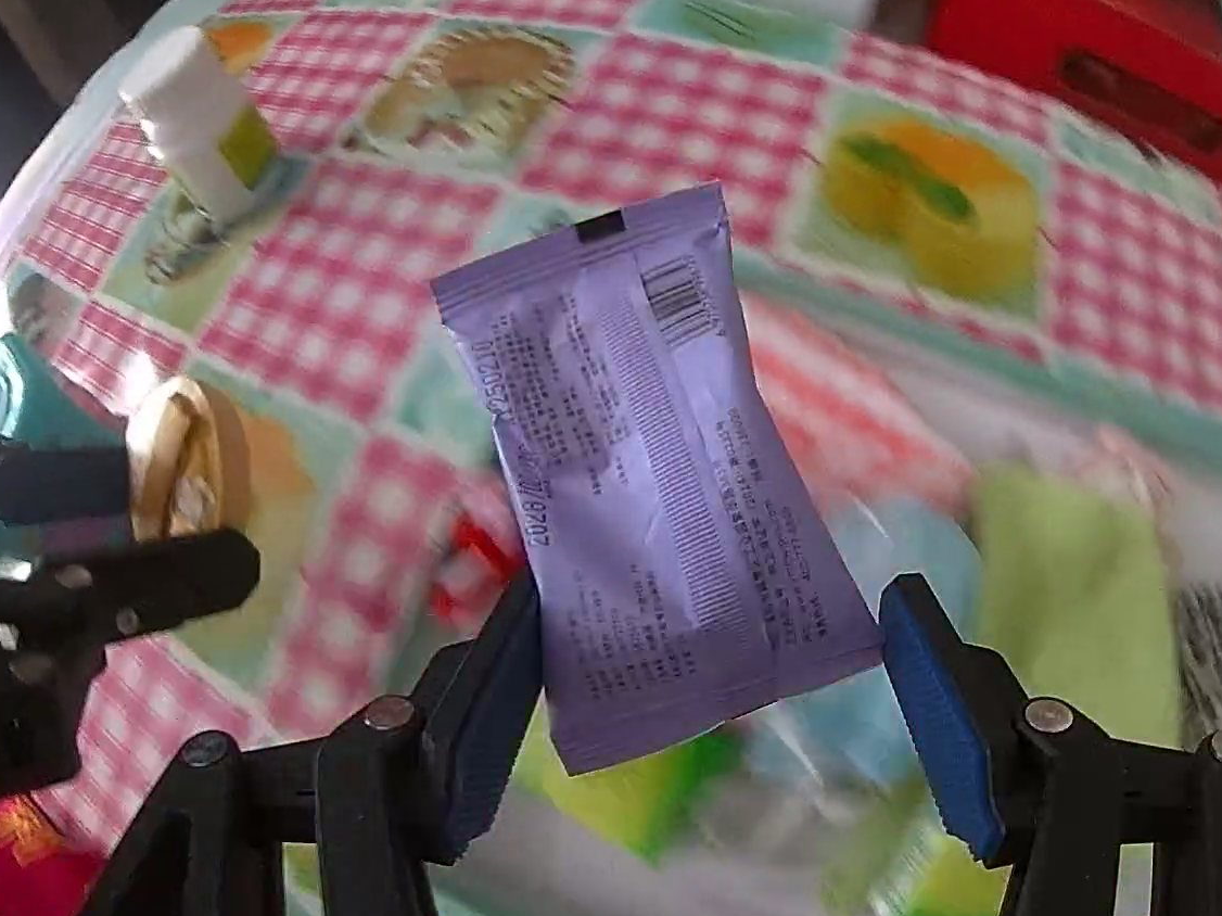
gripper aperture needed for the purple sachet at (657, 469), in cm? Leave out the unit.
4.8

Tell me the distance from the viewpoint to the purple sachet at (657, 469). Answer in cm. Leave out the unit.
11.2

